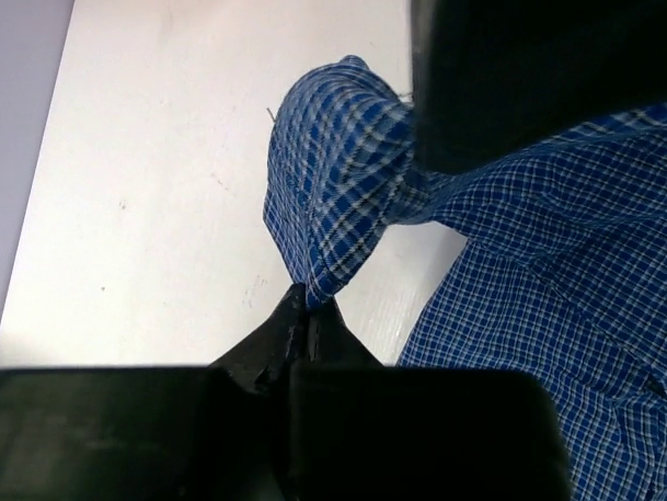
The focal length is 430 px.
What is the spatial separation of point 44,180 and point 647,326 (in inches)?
21.14

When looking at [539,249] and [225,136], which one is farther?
[225,136]

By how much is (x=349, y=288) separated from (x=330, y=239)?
19.9cm

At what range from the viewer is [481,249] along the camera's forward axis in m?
0.252

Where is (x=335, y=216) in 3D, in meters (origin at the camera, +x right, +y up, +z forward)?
(0.001, 0.009, 0.110)

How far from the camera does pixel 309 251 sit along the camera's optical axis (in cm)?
12.6

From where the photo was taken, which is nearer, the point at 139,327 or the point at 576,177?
the point at 576,177

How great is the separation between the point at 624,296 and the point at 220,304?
27.8cm

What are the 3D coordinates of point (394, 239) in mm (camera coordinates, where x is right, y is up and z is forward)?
(42, 8, 299)

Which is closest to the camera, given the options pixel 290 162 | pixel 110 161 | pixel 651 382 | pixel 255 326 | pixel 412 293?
pixel 290 162

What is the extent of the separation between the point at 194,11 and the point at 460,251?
0.316m

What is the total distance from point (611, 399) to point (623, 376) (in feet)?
0.045

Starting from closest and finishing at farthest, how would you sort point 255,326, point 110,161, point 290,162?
point 290,162 < point 255,326 < point 110,161

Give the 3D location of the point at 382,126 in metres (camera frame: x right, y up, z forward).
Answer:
(0.011, 0.028, 0.097)

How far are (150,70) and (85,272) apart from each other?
0.205 metres

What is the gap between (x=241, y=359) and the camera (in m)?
0.085

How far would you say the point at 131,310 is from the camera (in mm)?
393

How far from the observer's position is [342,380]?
3.4cm

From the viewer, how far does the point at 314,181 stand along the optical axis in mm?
120

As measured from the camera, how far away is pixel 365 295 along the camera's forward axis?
11.99 inches

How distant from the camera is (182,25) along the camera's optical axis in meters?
0.388

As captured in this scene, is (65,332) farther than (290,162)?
Yes

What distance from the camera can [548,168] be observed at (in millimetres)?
231
